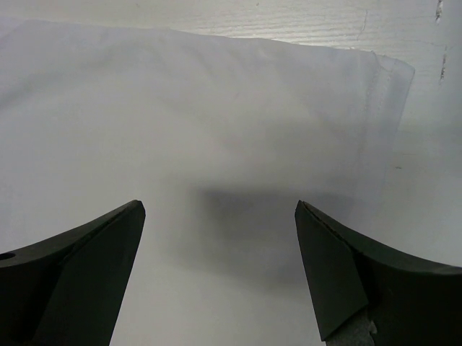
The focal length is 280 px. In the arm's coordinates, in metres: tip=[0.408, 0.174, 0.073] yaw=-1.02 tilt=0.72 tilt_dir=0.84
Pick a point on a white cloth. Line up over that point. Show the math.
White cloth: at (215, 130)
Going straight down, the gripper lands at: (241, 185)
Gap right in the picture ≈ -0.019 m
Gap up in the picture ≈ 0.038 m
Picture right, in the arm's axes = (cos(yaw), sin(yaw)) = (cos(-1.02), sin(-1.02)) = (0.523, -0.852)
Picture up, in the arm's axes = (-sin(yaw), cos(yaw)) = (0.852, 0.523)
Move = gap right × picture right + gap up × picture up = -0.019 × (0.523, -0.852) + 0.038 × (0.852, 0.523) = (0.022, 0.036) m
Goal = tip + move = (0.408, 0.174) + (0.022, 0.036) = (0.430, 0.210) m
Distance to move = √(0.022² + 0.036²) = 0.042 m
Already lined up (within 0.02 m)? 0.042 ≥ 0.02, so no
